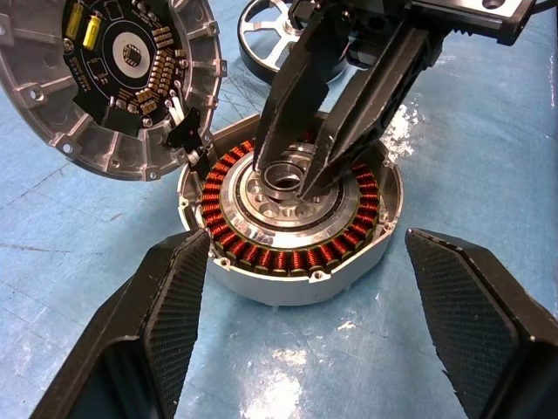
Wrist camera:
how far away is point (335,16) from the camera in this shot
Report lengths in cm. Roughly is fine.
14 centimeters
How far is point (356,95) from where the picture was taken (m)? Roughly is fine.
0.12 meters
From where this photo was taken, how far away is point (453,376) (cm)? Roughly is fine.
8 centimeters
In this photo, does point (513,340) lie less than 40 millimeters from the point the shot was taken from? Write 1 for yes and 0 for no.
0
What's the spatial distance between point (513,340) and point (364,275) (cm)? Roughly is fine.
9 centimeters
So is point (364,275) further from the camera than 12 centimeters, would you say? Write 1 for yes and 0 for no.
1
